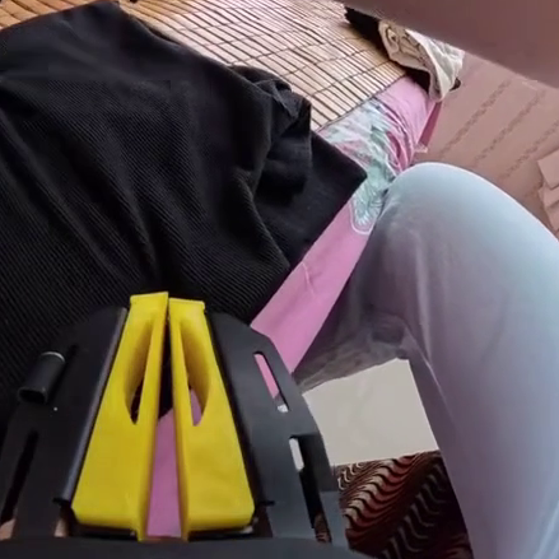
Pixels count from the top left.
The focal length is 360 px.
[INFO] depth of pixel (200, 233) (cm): 23
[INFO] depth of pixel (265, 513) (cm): 6
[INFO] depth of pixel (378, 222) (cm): 42
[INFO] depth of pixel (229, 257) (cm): 24
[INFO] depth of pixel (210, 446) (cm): 7
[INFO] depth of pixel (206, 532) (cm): 6
